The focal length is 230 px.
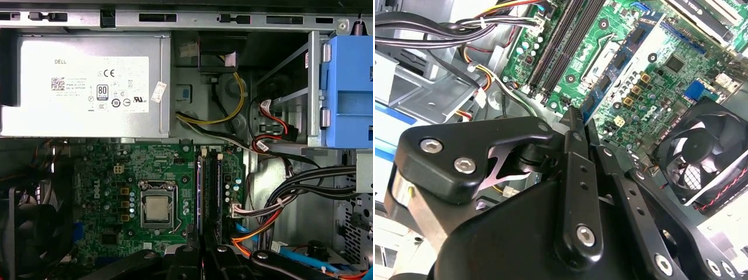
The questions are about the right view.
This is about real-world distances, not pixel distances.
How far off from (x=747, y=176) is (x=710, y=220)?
51 mm

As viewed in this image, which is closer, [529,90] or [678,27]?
[678,27]

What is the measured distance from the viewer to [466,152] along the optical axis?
0.08m

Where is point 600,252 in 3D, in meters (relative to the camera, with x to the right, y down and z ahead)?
(0.011, 0.032, 0.064)

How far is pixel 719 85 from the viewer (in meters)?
0.28

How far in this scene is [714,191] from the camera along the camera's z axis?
20.7 centimetres

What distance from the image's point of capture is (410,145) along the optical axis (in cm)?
7.2

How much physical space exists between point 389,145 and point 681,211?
196mm

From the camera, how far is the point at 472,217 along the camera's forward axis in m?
0.07

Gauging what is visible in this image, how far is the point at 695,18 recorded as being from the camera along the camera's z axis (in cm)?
20.2

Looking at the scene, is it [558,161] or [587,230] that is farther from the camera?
[558,161]

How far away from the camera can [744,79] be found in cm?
26.0

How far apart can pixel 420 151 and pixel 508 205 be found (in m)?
0.03

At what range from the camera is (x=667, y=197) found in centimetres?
11.3

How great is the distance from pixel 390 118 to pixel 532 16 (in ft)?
0.60

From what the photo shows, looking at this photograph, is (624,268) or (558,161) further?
(558,161)

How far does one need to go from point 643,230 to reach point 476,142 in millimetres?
67

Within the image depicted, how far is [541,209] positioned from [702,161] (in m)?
0.21

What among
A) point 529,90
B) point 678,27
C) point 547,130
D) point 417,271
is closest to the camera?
point 547,130

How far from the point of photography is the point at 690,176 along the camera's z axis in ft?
0.77

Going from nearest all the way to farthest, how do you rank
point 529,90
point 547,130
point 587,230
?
point 587,230, point 547,130, point 529,90

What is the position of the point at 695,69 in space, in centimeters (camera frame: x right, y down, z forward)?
(17.4, -8.8, 29.4)

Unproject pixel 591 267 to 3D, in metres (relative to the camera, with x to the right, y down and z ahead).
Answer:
(0.008, 0.035, 0.063)
